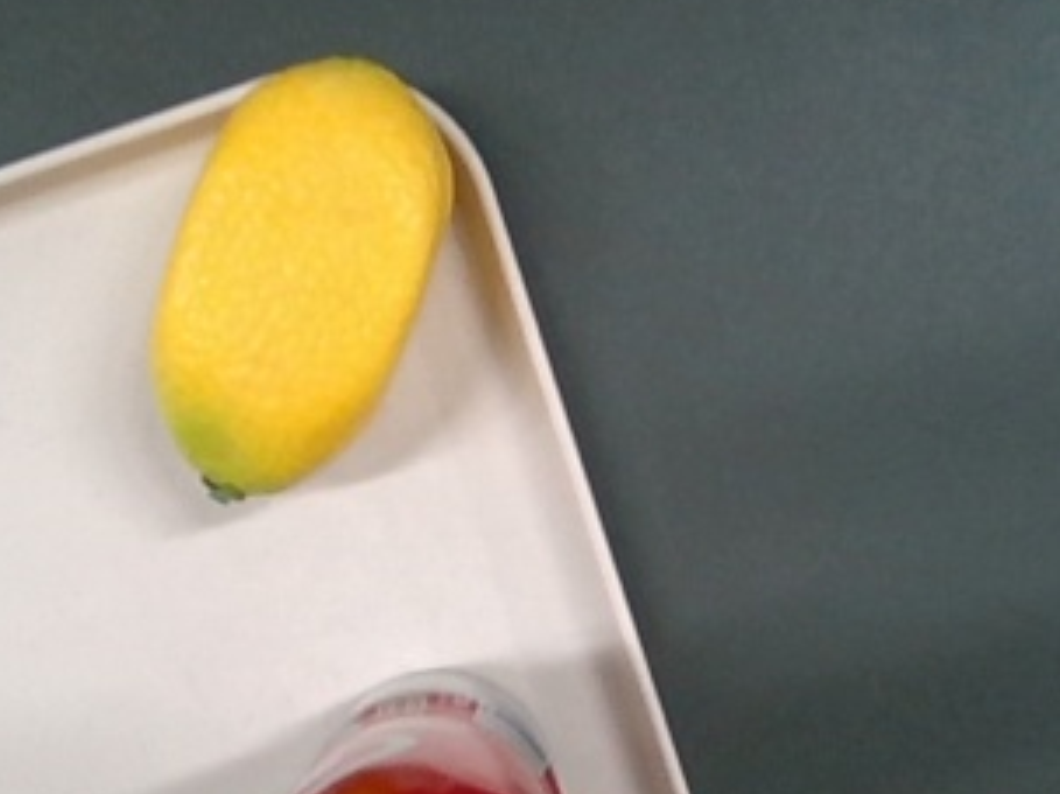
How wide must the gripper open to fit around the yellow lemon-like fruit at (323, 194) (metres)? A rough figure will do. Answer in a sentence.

Edge to edge, the yellow lemon-like fruit at (323, 194) spans 0.04 m.

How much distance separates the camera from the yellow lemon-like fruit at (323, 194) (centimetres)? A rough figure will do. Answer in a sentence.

The range from the camera to the yellow lemon-like fruit at (323, 194) is 24 cm.

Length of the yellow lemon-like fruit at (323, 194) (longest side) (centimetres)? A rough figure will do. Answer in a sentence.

The longest measurement of the yellow lemon-like fruit at (323, 194) is around 9 cm.

